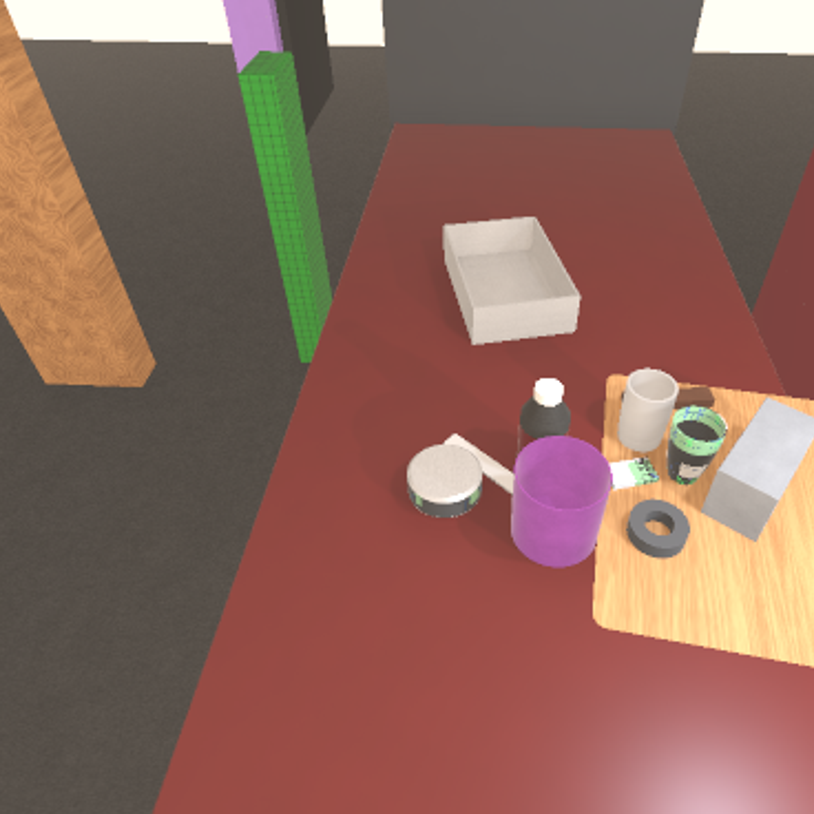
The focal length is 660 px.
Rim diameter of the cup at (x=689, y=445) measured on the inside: 2 in
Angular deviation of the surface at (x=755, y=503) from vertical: 1°
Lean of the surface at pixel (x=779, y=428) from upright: 90°
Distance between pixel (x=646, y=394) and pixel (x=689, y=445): 4 in
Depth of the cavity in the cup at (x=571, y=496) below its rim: 4 in
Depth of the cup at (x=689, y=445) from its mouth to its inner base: 3 in
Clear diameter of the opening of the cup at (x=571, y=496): 4 in
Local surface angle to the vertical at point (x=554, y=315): 0°
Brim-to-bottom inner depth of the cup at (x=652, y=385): 3 in
